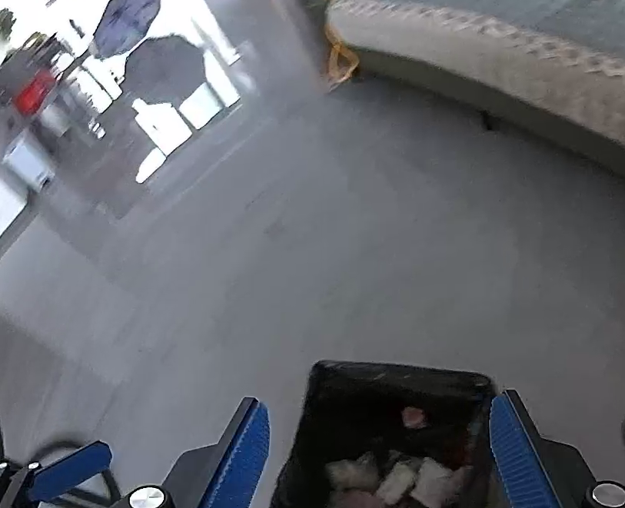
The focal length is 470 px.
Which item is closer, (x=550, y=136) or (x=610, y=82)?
(x=610, y=82)

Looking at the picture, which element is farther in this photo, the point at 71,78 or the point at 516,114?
the point at 71,78

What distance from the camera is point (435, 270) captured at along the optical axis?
3.625 ft

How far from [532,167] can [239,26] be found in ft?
8.509

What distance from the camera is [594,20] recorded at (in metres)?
0.752

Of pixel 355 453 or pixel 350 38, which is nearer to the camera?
pixel 355 453

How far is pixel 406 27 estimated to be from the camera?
110.6cm

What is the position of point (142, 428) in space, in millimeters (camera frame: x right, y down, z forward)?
(-506, 489, 1238)

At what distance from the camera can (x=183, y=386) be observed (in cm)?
125.7

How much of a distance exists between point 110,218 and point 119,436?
1.198 metres

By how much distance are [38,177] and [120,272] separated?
1.791 meters

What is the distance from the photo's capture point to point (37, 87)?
3014 mm

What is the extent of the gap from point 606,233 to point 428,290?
0.449 meters

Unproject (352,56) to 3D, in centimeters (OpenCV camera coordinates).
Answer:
(12.0, -68.2, 152.3)

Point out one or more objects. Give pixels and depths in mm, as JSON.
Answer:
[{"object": "glossy floor", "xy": [196, 108], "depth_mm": 2437}, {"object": "black-lined bin", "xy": [390, 477], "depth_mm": 822}]

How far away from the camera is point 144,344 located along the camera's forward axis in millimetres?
1444

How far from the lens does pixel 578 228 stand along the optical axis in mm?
979

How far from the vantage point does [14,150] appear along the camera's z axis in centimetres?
274.3
